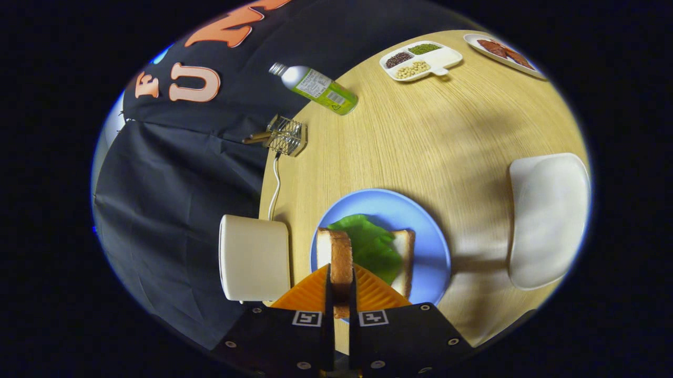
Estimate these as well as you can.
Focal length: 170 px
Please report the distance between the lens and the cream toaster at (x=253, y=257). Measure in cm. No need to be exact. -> 30 centimeters.
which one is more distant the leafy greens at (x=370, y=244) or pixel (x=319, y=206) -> Pixel (x=319, y=206).
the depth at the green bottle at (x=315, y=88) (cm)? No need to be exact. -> 26 centimeters.
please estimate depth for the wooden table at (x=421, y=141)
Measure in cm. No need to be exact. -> 20 centimeters.
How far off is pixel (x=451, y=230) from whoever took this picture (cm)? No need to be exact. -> 15 centimeters.
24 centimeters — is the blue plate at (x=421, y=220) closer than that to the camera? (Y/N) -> Y.
